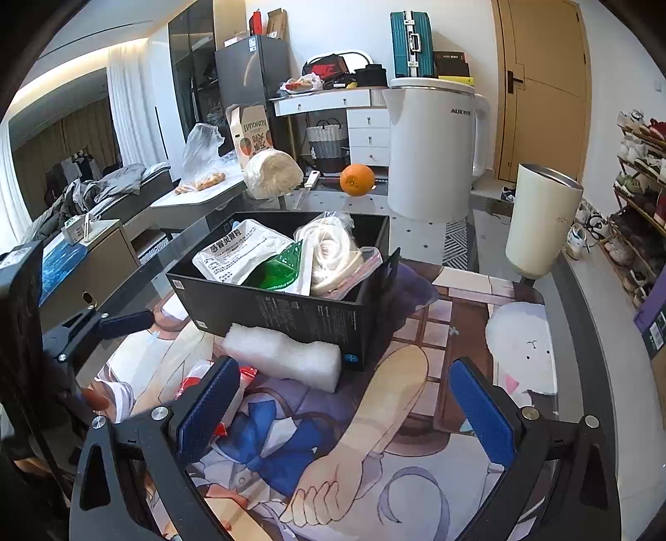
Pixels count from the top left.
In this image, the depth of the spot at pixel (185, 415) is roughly 6.4 cm.
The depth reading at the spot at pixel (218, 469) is 13.1 cm.
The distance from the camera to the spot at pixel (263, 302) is 16.5 cm.
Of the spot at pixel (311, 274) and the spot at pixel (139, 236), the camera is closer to the spot at pixel (311, 274).
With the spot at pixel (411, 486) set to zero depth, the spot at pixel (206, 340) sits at 10.2 cm.
